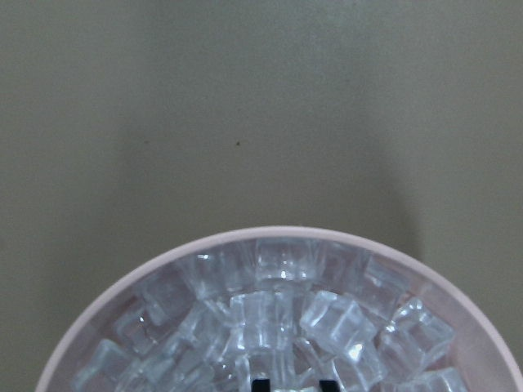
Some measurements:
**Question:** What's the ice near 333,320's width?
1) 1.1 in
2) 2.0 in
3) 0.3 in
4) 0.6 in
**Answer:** 1) 1.1 in

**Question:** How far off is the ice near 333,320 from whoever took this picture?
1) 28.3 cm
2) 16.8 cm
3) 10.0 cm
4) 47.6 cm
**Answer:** 2) 16.8 cm

